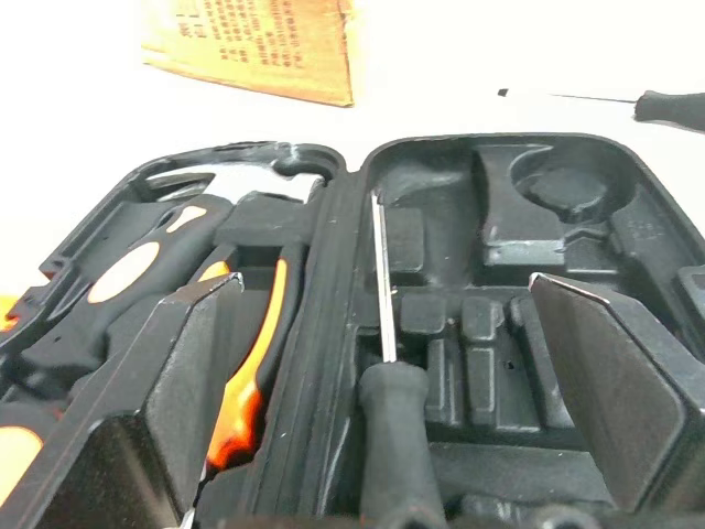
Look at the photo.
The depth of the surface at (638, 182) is 20.9 cm.
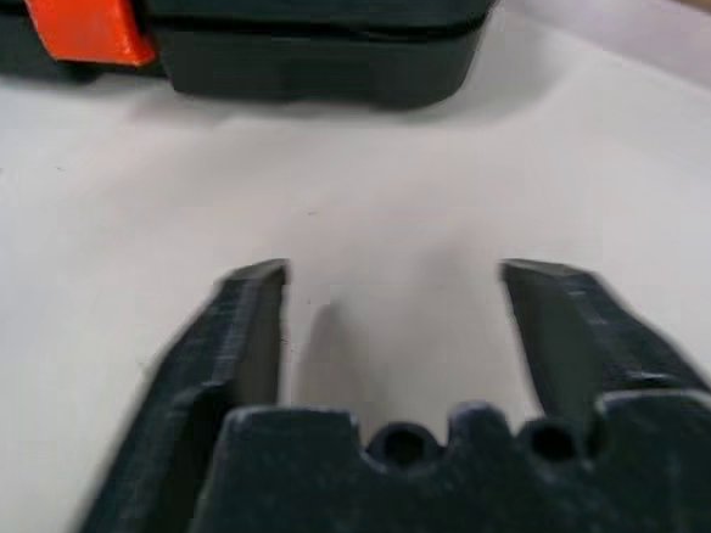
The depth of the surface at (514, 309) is 10.0 cm.
